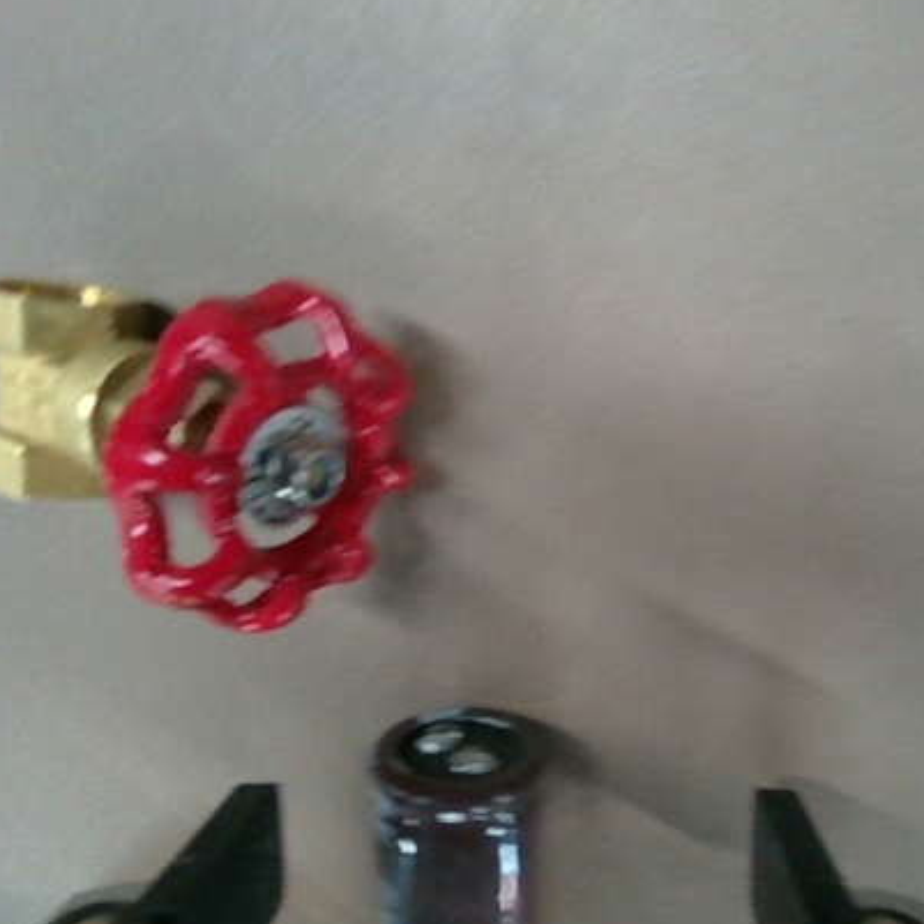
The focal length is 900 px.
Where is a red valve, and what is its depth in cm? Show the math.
Position in the image: (261, 455)
Endpoints: (188, 606), (333, 298)
Size in the image = sqrt((333 - 188)**2 + (606 - 298)**2) = 340 px
Real size ~ 4.7 cm
Depth = focal length * real size / size in the image = 900 * 4.7 / 340 = 12.4 cm
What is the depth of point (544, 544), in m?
0.154
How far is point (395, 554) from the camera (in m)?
0.161
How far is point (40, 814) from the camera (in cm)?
19.7
